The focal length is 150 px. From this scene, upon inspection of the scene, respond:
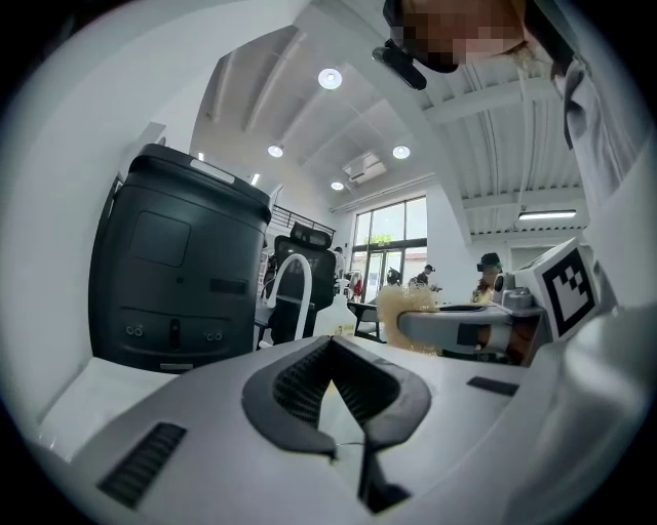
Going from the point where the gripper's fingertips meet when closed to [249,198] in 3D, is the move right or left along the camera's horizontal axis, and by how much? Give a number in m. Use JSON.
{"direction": "left", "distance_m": 0.249}

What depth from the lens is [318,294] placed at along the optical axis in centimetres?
108.2

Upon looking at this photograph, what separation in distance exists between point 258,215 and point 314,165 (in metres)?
6.061

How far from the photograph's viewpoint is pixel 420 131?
114.7 centimetres

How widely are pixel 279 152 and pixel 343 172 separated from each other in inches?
97.26

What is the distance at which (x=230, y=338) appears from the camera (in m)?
0.429

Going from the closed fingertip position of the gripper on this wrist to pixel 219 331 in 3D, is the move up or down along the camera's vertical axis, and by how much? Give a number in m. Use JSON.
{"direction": "down", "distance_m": 0.162}

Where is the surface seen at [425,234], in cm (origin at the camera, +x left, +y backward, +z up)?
(-309.8, -444.9, 90.1)

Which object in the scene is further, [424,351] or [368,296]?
[368,296]

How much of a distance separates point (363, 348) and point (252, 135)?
21.569 ft

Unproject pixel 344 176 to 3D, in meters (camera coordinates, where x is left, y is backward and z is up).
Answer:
(-0.634, -5.712, 3.425)

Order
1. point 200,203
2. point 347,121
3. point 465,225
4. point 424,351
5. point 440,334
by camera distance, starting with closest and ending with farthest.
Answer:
point 440,334, point 424,351, point 200,203, point 465,225, point 347,121

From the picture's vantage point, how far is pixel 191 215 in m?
0.341

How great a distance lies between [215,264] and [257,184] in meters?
5.994

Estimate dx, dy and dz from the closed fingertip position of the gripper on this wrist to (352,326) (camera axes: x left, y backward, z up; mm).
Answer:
(-54, -272, -113)

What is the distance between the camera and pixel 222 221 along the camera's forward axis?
1.351 feet

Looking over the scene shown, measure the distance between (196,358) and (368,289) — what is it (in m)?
5.773

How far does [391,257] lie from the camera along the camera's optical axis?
529.1cm

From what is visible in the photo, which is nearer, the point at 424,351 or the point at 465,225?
the point at 424,351

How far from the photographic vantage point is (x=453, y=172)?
5.115 ft

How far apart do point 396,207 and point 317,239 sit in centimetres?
533.2

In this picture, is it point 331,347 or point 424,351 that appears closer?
point 331,347

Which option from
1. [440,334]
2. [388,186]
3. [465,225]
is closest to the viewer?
[440,334]

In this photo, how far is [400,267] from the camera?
194.95 inches

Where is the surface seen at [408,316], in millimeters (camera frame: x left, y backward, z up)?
(-78, -138, -53)

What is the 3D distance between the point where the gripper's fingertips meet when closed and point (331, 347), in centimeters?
1.4

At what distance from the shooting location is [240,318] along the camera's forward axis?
46.7 centimetres
